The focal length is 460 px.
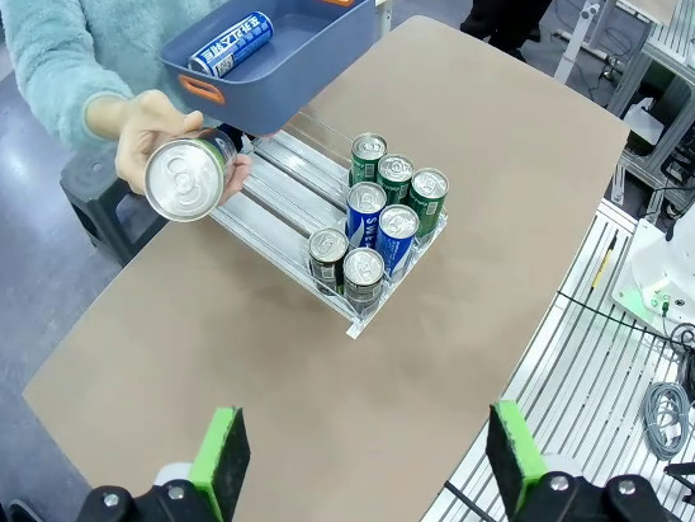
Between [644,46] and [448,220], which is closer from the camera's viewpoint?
[448,220]

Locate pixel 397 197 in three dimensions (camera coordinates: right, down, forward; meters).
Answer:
(0.070, -0.090, 0.640)

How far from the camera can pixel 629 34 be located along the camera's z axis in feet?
8.53

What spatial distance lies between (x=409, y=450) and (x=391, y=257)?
267mm

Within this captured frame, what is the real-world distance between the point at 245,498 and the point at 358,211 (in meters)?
0.42

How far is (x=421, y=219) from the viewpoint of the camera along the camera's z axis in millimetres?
648

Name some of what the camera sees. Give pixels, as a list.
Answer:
- metal rack [329, 216]

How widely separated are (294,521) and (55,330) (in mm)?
1472

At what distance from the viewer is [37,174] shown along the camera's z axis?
1.89m

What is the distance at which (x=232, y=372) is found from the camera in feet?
2.08

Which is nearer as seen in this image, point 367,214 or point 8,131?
point 367,214

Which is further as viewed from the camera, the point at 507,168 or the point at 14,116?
the point at 14,116

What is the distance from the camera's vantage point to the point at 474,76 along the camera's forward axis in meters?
0.92

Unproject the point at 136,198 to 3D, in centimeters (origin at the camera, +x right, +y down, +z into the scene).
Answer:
(-88.3, -26.1, 176.4)

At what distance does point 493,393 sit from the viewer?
623mm

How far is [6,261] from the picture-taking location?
1666 millimetres

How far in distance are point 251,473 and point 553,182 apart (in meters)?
0.72

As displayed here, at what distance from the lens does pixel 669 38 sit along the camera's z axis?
4.446 feet
